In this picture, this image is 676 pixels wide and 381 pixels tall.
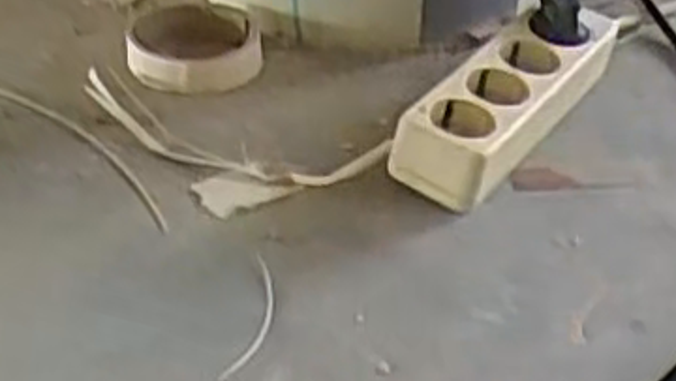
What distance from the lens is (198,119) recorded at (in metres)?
0.80

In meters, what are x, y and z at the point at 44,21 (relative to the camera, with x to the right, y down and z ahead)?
(-0.217, -0.125, 0.934)

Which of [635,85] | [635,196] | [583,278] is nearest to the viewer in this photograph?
[583,278]

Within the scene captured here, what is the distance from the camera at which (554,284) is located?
2.154 ft

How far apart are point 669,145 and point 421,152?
0.548 feet

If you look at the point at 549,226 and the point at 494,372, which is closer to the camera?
the point at 494,372

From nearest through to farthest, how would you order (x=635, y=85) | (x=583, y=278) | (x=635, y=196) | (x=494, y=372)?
1. (x=494, y=372)
2. (x=583, y=278)
3. (x=635, y=196)
4. (x=635, y=85)

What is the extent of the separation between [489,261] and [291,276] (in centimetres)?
10.3

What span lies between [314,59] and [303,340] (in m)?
0.29

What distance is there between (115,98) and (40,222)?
0.13 m

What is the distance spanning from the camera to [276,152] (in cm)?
76.2

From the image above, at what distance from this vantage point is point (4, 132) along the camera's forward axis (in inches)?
31.30

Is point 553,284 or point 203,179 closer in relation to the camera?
point 553,284

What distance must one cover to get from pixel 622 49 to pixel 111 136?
356mm

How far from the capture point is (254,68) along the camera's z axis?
33.08 inches

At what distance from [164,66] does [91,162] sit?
10.1 cm

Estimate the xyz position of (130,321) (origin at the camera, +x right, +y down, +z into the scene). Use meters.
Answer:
(-0.105, 0.067, 0.640)

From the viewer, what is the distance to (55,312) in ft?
2.09

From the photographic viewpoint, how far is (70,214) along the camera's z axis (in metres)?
0.71

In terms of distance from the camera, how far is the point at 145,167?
0.75 m

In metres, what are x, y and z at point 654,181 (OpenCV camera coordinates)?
(0.180, -0.005, 0.740)

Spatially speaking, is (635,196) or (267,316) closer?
(267,316)

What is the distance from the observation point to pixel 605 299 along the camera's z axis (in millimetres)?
651
